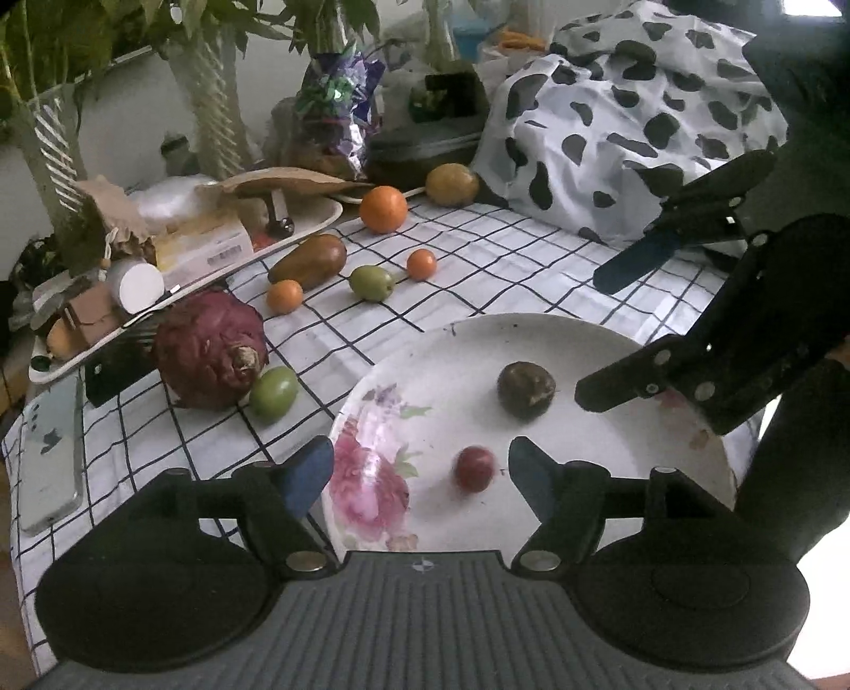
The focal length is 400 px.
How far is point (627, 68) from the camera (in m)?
0.47
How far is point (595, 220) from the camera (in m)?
0.39
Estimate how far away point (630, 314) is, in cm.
28.5
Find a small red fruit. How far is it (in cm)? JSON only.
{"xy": [474, 468], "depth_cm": 18.1}
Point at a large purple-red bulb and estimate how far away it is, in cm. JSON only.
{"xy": [209, 349], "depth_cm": 21.0}
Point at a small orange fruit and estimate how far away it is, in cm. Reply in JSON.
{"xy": [284, 295], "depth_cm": 31.3}
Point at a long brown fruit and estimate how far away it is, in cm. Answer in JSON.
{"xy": [309, 260], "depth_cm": 33.0}
